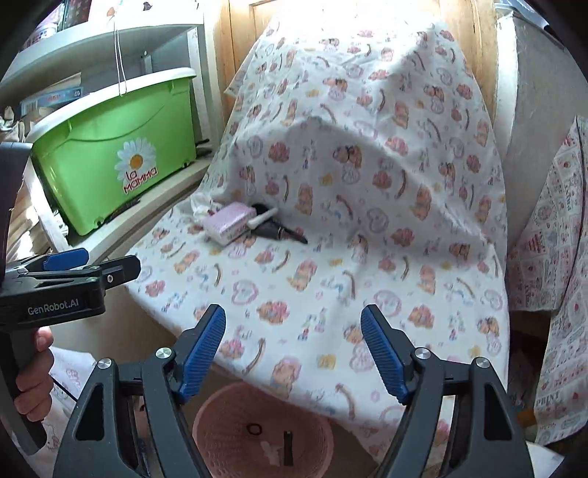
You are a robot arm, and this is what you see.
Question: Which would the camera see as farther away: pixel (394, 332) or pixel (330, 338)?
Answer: pixel (330, 338)

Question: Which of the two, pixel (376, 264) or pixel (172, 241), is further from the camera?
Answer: pixel (172, 241)

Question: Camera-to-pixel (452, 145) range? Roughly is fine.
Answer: 26 centimeters

